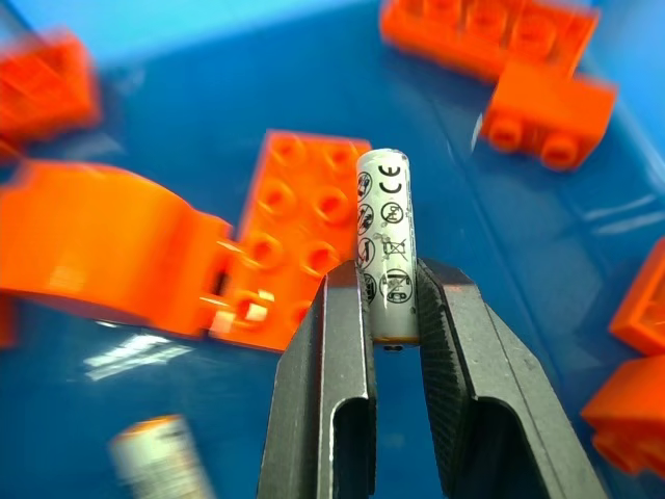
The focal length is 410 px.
Ignore everything else; how wide is the battery near column 384, row 222, in millimetres? Number only. 14
